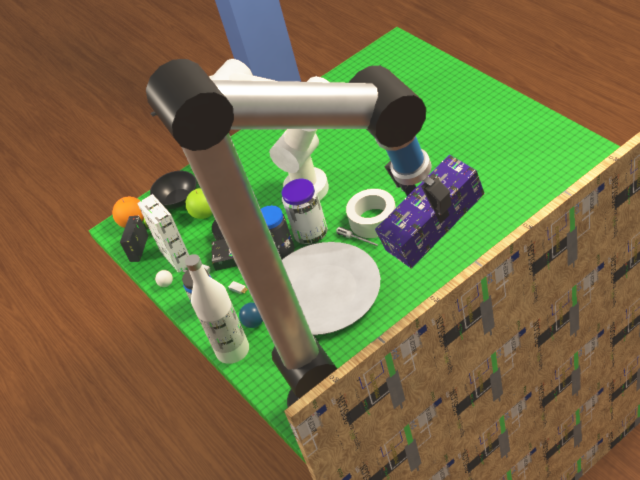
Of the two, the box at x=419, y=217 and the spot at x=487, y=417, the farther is the spot at x=487, y=417.
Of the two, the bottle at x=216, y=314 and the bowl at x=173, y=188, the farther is the bowl.
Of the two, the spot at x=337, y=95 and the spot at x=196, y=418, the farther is the spot at x=196, y=418.
